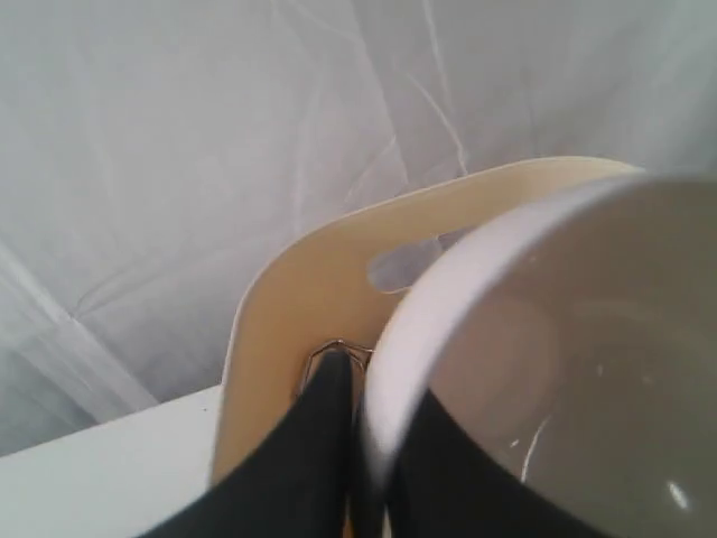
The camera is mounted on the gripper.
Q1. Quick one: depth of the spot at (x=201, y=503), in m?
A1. 0.066

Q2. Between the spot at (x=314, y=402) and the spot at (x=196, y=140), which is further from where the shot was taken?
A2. spot at (x=196, y=140)

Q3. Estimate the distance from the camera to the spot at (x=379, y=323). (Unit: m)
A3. 0.289

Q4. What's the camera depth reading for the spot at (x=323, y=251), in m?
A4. 0.255

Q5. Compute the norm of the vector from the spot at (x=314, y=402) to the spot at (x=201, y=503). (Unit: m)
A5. 0.029

